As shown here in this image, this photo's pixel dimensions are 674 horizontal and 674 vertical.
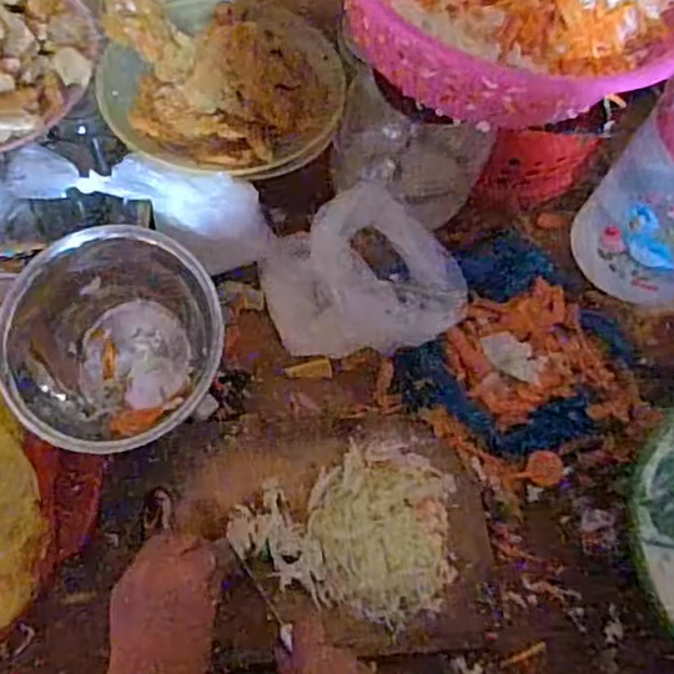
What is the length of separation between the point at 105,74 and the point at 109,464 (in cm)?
34.6

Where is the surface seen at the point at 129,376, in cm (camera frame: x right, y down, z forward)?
(-18.2, 3.3, 63.3)

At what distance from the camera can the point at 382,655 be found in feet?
1.842

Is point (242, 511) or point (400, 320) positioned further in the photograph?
point (400, 320)

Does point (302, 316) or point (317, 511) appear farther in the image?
point (302, 316)

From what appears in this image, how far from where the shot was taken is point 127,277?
25.50 inches

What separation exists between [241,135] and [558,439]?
1.209 feet

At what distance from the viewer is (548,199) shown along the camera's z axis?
2.477 feet

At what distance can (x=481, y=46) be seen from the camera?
0.460 meters

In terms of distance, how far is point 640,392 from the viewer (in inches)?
26.52

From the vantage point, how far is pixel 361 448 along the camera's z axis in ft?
2.056

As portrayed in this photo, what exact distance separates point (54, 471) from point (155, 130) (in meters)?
0.304

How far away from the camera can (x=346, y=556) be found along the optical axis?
1.872 ft

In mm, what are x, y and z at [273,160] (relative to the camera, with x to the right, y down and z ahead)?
(-56, -151, 625)

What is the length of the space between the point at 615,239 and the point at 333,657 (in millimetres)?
408

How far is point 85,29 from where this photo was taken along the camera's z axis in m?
0.602

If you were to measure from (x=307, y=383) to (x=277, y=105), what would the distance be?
240 millimetres

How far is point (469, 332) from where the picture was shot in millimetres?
647

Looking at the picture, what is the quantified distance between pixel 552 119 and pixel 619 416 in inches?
11.17

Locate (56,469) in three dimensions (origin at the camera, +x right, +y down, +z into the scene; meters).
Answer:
(-0.221, 0.104, 0.571)
